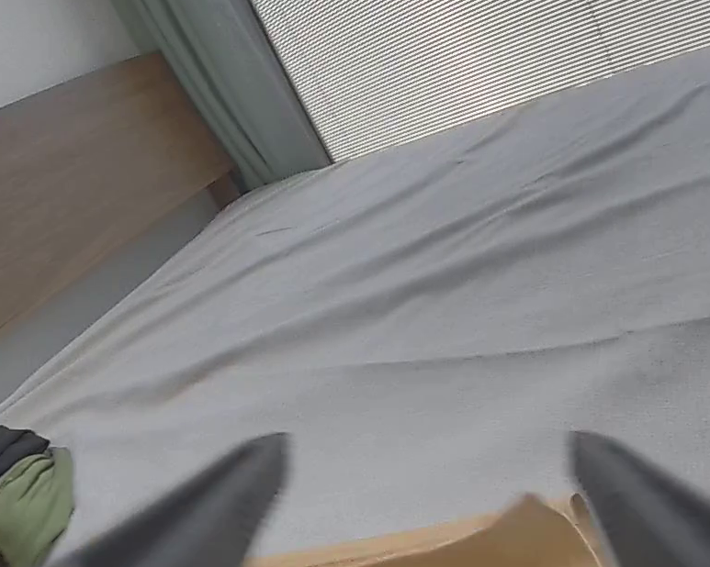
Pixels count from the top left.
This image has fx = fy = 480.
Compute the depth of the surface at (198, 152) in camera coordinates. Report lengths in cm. 122.8cm
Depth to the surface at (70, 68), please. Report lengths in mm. 1045mm
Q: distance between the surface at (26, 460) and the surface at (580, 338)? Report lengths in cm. 52.6cm
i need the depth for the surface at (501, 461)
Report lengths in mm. 242mm
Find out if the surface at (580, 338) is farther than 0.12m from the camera yes
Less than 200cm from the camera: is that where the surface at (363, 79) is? yes
